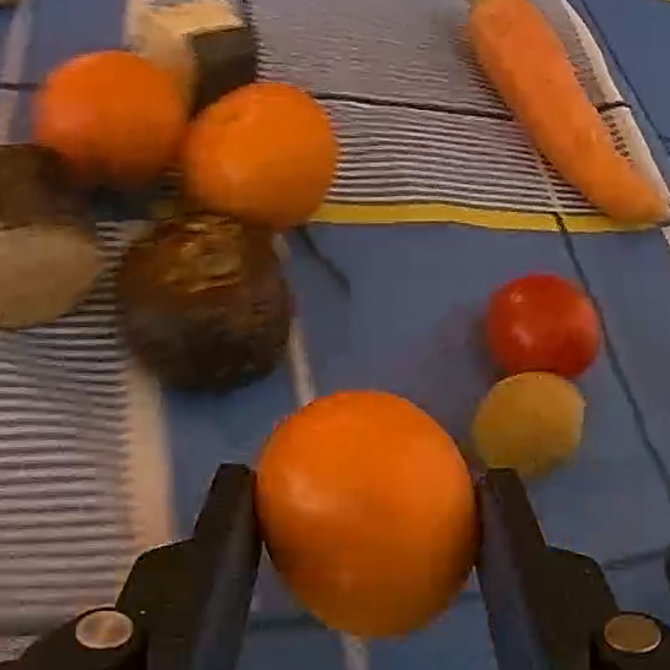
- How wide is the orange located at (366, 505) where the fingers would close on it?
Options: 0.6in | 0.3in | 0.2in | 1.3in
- 1.3in
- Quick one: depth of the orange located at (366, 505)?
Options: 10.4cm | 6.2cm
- 10.4cm
